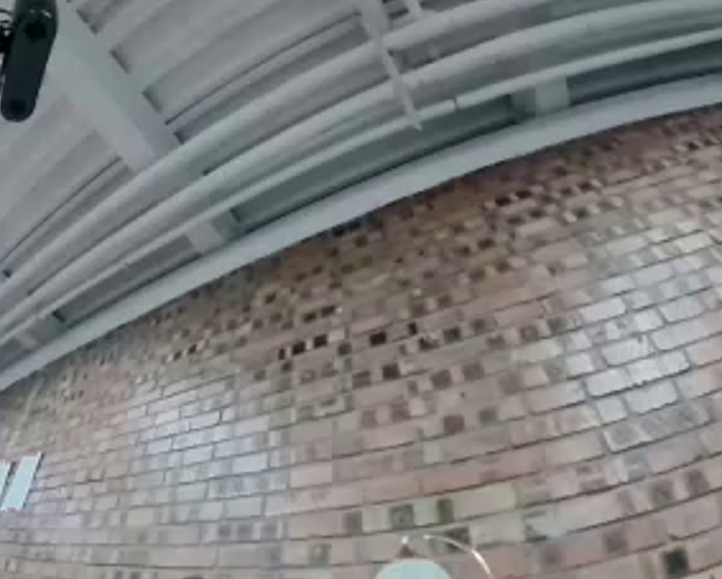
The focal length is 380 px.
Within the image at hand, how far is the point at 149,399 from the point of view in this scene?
4.066 feet

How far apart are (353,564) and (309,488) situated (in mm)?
209

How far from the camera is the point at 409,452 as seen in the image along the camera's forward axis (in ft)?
2.61

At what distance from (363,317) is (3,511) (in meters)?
1.81

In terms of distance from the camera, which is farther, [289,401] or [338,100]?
[338,100]

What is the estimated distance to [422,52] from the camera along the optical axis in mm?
1484

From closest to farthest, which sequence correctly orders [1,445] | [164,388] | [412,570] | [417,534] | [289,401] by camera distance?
[412,570], [417,534], [289,401], [164,388], [1,445]

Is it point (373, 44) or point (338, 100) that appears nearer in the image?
point (373, 44)

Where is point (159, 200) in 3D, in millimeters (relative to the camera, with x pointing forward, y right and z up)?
(1711, -938, 473)

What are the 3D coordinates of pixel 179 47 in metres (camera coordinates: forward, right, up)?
(1.596, -0.754, 1.179)

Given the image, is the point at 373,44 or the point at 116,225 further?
the point at 116,225

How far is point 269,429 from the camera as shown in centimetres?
96.1

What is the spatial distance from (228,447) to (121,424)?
0.59m

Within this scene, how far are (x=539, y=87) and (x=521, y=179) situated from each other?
1.979 ft

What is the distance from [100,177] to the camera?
1.86 meters

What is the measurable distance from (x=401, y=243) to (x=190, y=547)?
1143 mm

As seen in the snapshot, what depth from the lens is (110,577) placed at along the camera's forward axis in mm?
713

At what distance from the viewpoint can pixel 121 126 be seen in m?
1.51

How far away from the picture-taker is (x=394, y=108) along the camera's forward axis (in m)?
1.55

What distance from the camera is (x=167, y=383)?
126.6cm

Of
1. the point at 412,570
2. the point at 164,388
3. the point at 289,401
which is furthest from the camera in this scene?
the point at 164,388

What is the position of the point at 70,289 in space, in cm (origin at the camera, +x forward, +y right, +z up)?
(179.7, -161.9, 7.7)

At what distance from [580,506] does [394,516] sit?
353mm
